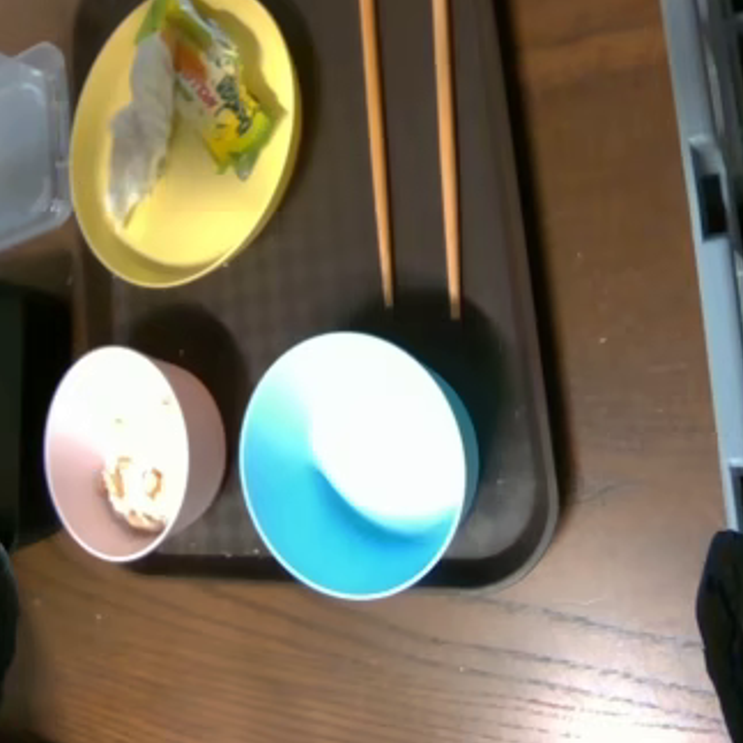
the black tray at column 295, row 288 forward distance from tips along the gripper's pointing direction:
31.4 centimeters
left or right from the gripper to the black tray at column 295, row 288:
left
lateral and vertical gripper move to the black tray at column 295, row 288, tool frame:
2.8 centimeters left, 8.1 centimeters down
